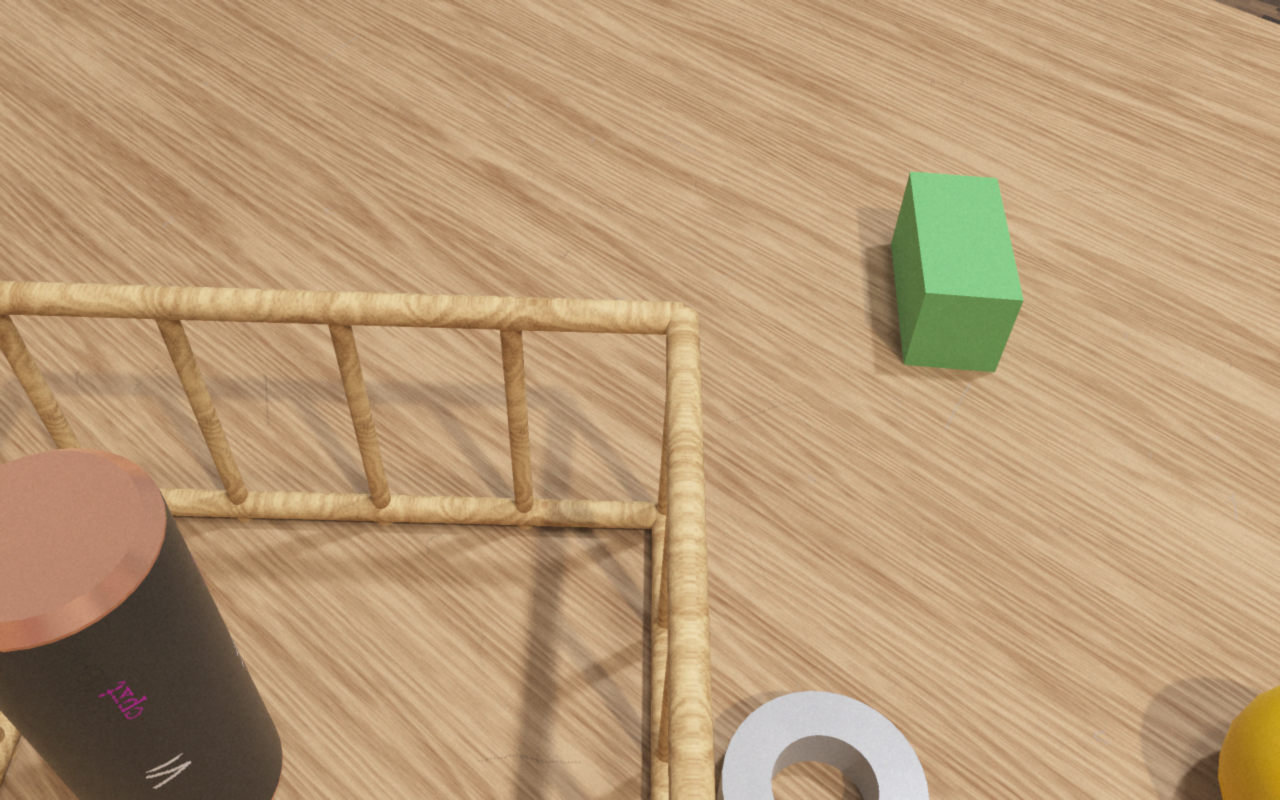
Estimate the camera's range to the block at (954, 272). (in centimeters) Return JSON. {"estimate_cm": 44.6}
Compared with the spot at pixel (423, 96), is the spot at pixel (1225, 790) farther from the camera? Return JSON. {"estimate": false}
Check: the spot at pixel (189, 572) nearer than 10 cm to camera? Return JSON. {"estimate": false}
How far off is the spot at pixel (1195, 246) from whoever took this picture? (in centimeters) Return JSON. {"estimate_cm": 52.6}
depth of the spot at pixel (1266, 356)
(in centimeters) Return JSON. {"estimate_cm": 47.9}
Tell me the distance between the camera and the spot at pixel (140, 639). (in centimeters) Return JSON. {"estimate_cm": 24.6}
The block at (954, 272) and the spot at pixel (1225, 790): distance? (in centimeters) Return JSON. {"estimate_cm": 21.0}
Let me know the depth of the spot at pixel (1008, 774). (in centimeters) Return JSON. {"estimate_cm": 35.1}
